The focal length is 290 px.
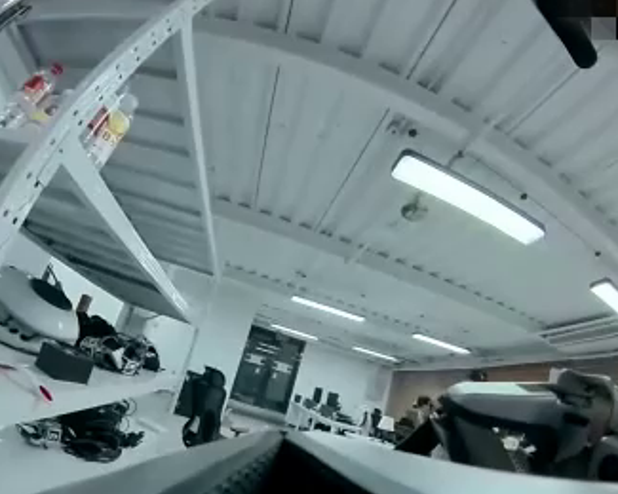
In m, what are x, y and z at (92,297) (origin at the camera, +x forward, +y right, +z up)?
(3.809, -3.461, -0.701)

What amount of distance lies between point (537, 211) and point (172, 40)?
8.580 ft

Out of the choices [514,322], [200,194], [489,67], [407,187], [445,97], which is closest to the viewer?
[200,194]

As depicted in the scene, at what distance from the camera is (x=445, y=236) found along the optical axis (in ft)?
9.025

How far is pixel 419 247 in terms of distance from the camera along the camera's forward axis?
3.063 m

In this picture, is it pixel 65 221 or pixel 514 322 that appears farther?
pixel 514 322

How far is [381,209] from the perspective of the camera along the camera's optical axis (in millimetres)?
2668

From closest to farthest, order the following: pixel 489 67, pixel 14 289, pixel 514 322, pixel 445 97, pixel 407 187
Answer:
pixel 14 289
pixel 489 67
pixel 445 97
pixel 407 187
pixel 514 322

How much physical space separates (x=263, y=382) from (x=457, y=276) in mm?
3658

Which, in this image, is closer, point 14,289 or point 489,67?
point 14,289

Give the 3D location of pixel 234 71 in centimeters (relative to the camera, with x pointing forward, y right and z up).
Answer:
(172.5, -45.1, 115.2)

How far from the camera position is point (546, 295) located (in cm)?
313.2

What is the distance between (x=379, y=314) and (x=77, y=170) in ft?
15.627

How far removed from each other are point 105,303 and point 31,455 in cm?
399.3

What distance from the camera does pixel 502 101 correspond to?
4.849ft

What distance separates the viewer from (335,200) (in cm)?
271.4

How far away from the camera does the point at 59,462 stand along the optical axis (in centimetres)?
62.3

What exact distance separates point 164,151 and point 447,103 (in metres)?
1.531

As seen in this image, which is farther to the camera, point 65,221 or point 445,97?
point 445,97

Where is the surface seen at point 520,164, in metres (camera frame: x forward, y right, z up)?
(1.597, 1.299, 0.547)

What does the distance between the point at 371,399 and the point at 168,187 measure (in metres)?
5.413

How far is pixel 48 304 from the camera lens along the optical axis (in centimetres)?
69.2

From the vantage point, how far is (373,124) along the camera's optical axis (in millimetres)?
1902
